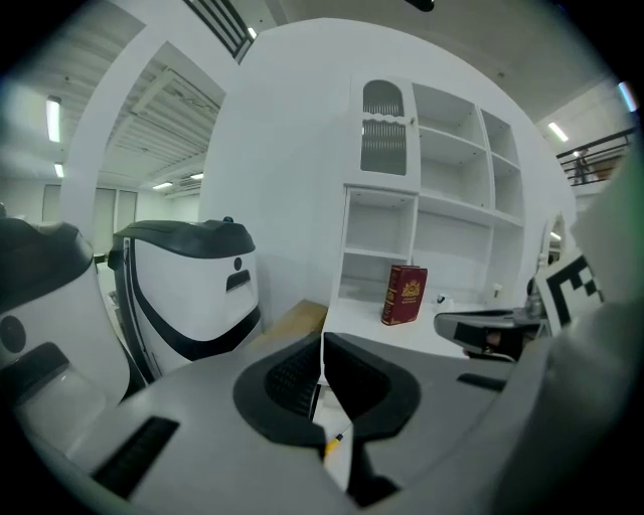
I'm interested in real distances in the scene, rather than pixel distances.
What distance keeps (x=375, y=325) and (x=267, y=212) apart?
85.9 cm

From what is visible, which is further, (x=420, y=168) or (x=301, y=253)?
(x=301, y=253)

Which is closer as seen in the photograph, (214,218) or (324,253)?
(324,253)

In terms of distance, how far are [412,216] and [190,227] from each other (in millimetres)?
807

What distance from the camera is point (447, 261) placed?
0.746 metres

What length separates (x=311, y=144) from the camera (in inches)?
31.60

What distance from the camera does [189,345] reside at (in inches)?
14.54

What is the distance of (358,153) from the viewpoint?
0.526 metres

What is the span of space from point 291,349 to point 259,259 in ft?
3.167

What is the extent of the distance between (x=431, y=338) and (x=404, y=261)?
315mm

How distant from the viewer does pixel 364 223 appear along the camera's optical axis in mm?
800

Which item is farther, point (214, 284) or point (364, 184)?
point (364, 184)

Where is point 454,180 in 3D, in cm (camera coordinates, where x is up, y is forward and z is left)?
(45.5, 66.8, -78.9)

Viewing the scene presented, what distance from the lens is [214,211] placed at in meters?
0.998

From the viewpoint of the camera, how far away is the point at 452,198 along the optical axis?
0.688 m

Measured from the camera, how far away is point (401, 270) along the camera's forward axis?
1.616 feet

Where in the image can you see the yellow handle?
[331,444]

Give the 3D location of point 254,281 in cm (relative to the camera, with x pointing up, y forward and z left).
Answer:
(-11.9, 72.3, 33.4)
